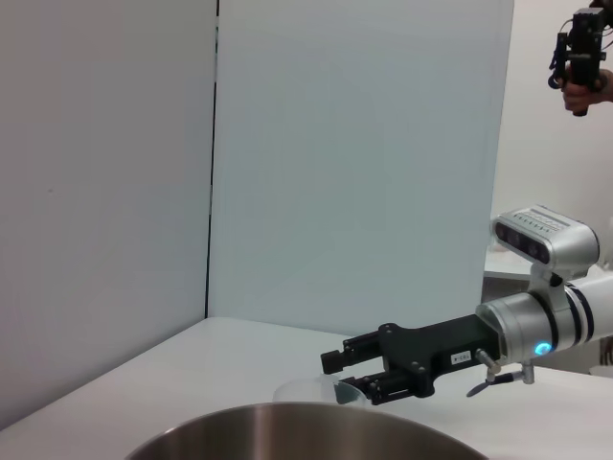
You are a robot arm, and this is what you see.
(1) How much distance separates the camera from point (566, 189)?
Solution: 95.1 inches
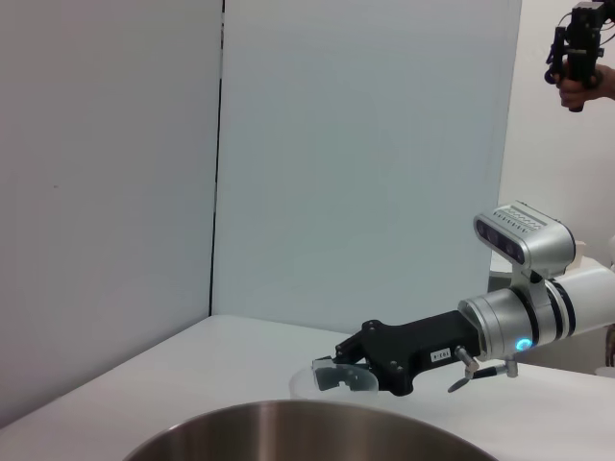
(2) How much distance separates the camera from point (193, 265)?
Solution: 33.1 inches
